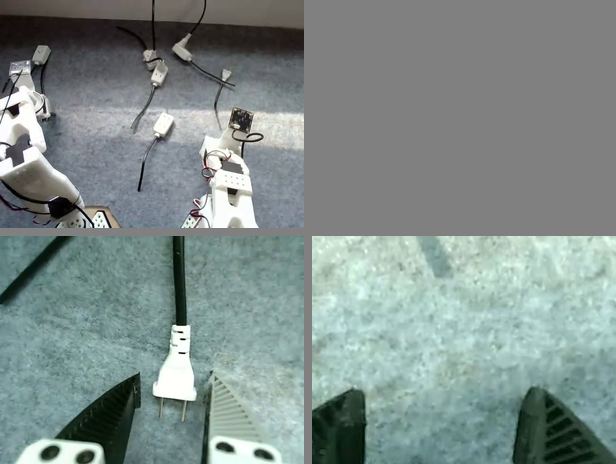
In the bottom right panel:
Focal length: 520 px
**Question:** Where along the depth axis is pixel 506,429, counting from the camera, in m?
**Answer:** 0.135 m

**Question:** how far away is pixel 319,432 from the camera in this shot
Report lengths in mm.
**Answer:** 107 mm

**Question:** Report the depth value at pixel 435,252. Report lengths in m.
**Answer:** 0.141 m

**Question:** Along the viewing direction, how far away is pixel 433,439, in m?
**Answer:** 0.135 m

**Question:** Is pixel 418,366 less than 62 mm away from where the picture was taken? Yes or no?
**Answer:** No

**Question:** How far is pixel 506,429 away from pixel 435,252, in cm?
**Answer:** 5.0 cm

